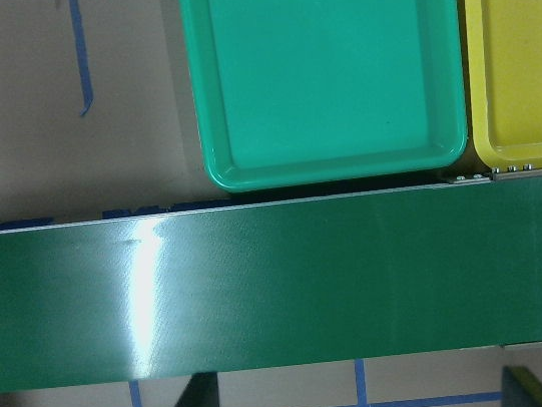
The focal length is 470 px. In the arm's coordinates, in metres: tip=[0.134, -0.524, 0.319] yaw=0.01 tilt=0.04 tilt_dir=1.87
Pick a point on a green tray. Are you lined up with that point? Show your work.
Green tray: at (328, 75)
Spot straight below the gripper: (340, 255)
Gap right in the picture ≈ -0.007 m
Gap up in the picture ≈ 0.169 m
Picture right, in the arm's axes = (cos(yaw), sin(yaw)) = (cos(0.01), sin(0.01)) = (1.000, 0.010)
Picture up, in the arm's axes = (-sin(yaw), cos(yaw)) = (-0.010, 1.000)
Move = gap right · picture right + gap up · picture up = -0.007 · (1.000, 0.010) + 0.169 · (-0.010, 1.000) = (-0.009, 0.169) m
Target = tip + move = (0.134, -0.524) + (-0.009, 0.169) = (0.125, -0.355) m
Distance to move = √((-0.009)² + 0.169²) = 0.169 m
Lined up (within 0.02 m)? 0.169 ≥ 0.02, so no
